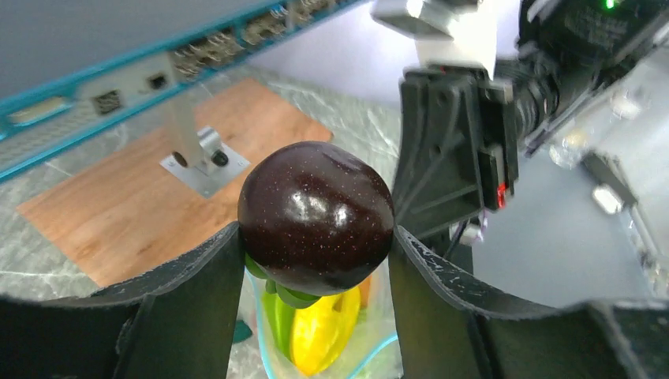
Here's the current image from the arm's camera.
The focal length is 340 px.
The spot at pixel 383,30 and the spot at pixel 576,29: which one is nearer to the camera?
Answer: spot at pixel 576,29
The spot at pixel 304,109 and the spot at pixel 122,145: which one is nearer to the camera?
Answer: spot at pixel 122,145
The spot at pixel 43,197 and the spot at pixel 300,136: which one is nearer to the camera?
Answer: spot at pixel 43,197
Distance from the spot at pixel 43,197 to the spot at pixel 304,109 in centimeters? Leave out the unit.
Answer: 44.7
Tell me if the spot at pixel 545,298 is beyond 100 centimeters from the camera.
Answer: No
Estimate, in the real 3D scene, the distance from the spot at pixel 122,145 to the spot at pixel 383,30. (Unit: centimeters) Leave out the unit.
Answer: 50.8
